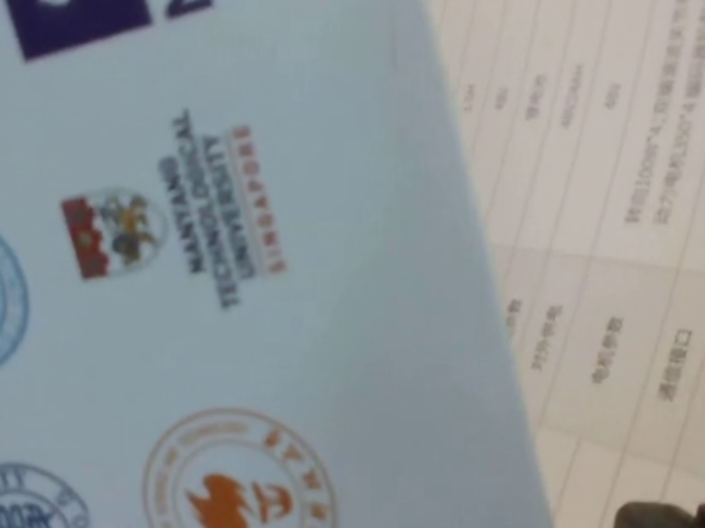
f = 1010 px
How far away from the viewer does pixel (588, 4) sit?
A) 0.326 m
B) 0.480 m
C) 0.221 m
C
Which one's nearer, pixel (482, 72) or pixel (647, 207)?
A) pixel (482, 72)
B) pixel (647, 207)
B
Say which is more distant from the camera: pixel (682, 54) or pixel (470, 7).
A) pixel (682, 54)
B) pixel (470, 7)
B
Pixel (608, 79) — depth?
A) 0.212 m
B) 0.378 m
C) 0.119 m
A
How distant is pixel (482, 72) from pixel (682, 54)?
A) 0.141 m
B) 0.047 m
C) 0.081 m
B
What's the depth to pixel (685, 337)?
A) 0.297 m
B) 0.186 m
B
